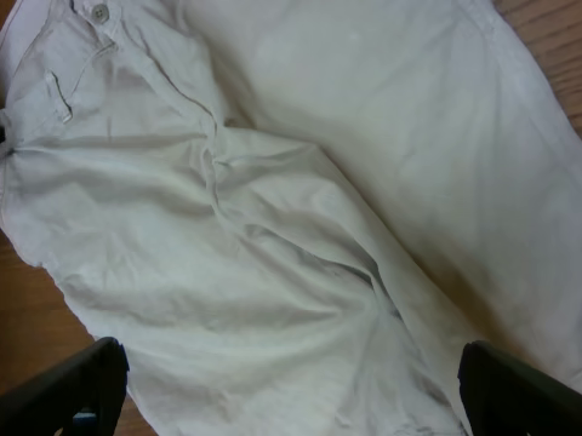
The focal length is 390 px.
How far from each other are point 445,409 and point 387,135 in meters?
0.197

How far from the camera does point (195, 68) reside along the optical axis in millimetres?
315

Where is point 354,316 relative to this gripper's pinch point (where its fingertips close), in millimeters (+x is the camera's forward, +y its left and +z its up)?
(195, -47, -38)

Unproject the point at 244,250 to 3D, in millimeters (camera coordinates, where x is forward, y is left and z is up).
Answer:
(314, 37, -26)

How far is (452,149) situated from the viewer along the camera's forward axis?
267mm

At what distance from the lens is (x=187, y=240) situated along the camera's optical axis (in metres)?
0.330

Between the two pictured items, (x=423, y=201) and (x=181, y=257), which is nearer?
(x=423, y=201)

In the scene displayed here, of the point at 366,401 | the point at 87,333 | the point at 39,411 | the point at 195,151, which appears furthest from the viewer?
the point at 87,333

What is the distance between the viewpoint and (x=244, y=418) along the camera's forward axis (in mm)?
338

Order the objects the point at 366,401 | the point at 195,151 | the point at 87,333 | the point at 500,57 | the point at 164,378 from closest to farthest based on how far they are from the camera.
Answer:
the point at 500,57 < the point at 366,401 < the point at 195,151 < the point at 164,378 < the point at 87,333

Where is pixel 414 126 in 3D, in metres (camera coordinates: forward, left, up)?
(0.274, -0.086, 0.064)

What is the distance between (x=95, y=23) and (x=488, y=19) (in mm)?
318

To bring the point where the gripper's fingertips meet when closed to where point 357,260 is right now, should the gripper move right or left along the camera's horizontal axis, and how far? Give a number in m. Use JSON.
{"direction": "right", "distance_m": 0.048}

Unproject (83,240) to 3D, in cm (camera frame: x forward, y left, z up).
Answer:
(37.1, 19.6, -2.1)

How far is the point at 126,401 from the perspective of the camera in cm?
41.1

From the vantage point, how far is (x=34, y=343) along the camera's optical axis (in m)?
0.461

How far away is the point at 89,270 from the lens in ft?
1.218

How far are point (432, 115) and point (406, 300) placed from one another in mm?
128

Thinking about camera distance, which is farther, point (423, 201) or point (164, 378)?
point (164, 378)

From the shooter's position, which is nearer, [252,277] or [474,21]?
[474,21]

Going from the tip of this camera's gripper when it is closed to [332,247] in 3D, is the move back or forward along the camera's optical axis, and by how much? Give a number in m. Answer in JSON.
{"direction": "forward", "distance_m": 0.193}

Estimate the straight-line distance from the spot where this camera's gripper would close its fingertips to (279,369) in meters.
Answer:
0.241

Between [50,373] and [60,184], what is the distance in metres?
0.358

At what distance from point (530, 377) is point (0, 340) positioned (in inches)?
23.30

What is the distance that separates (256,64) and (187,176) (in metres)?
0.107

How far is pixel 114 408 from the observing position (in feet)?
0.290

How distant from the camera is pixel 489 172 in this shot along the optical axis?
10.26 inches
